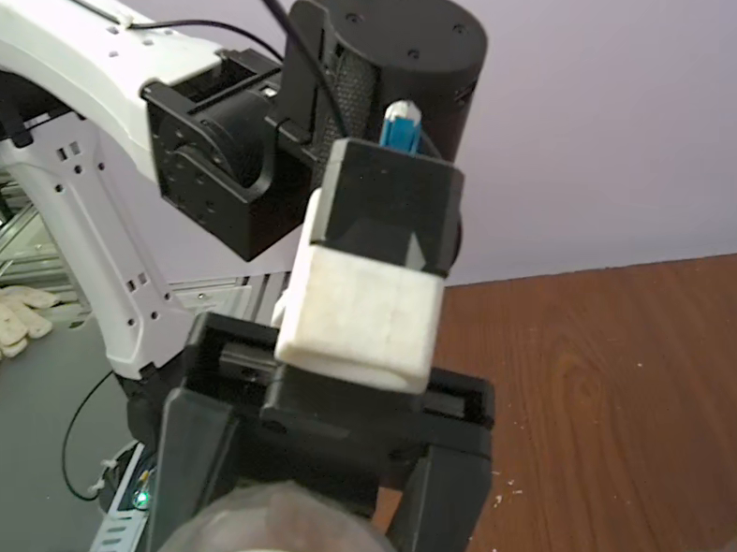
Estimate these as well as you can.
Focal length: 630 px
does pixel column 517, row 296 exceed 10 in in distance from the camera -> yes
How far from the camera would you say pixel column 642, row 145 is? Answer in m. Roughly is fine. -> 0.71 m
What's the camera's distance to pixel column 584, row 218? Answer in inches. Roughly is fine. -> 30 in
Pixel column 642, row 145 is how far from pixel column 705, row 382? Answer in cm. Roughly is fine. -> 25 cm
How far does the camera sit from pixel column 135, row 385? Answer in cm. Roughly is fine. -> 57 cm
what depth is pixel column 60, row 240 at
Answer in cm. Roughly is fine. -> 47 cm
